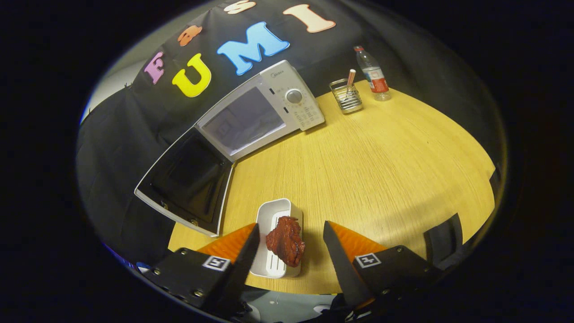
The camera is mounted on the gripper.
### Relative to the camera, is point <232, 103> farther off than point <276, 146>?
No

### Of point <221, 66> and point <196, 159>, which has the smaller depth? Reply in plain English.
Closer: point <196, 159>

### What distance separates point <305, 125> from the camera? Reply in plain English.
It's roughly 424 millimeters from the lens.

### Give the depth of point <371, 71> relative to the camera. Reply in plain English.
Approximately 283 millimeters.

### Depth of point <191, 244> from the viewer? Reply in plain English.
Around 362 millimeters.

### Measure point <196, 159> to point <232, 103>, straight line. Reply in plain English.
Estimated: 224 millimeters.

